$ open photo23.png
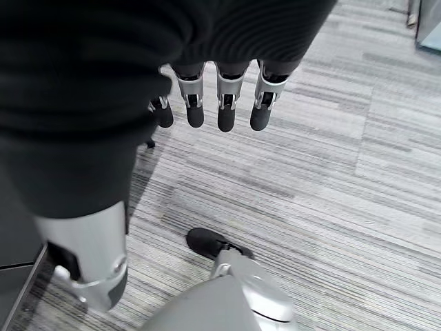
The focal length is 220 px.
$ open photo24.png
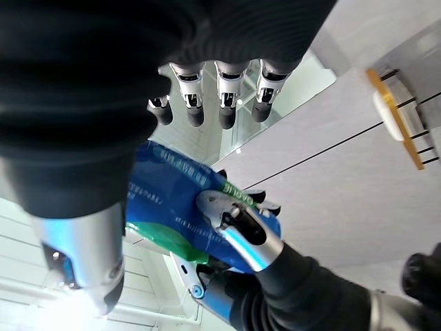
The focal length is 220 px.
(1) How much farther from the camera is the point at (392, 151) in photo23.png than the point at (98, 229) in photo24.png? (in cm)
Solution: 50.0 centimeters
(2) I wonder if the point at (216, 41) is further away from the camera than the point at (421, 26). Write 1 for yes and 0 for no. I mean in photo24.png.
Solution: 0
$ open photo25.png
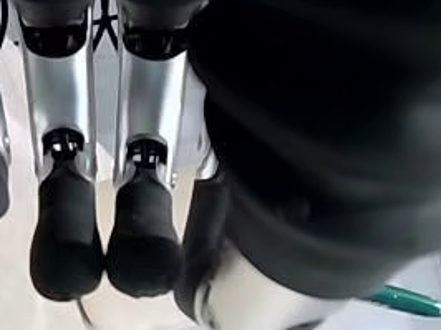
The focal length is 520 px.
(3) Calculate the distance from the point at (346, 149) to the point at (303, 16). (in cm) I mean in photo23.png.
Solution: 63.7 centimeters
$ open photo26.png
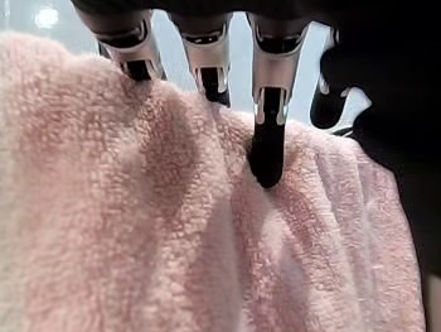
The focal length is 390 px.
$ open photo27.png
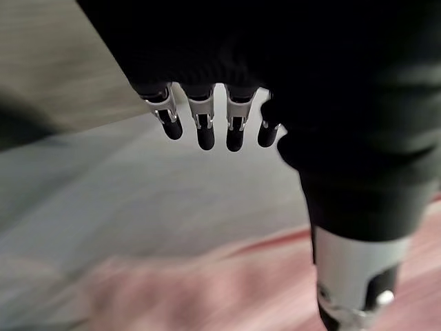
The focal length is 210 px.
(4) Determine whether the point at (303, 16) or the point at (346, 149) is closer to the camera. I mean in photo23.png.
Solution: the point at (303, 16)
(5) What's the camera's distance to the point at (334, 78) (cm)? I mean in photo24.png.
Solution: 54.7 centimeters
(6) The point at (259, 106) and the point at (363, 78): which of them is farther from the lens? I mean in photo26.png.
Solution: the point at (259, 106)
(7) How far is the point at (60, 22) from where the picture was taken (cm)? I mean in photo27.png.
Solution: 12.2 centimeters
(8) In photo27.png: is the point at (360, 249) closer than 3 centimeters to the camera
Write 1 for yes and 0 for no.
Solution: 0
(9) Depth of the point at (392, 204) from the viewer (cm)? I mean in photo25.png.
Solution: 6.7 centimeters
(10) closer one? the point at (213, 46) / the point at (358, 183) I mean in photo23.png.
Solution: the point at (213, 46)
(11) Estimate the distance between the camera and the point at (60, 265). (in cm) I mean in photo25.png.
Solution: 11.6 centimeters
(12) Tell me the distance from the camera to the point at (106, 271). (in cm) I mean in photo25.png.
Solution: 11.8 centimeters
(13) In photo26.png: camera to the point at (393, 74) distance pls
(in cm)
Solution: 6.1 centimeters
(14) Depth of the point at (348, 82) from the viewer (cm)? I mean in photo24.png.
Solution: 55.0 centimeters
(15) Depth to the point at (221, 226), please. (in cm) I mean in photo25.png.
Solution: 10.9 centimeters
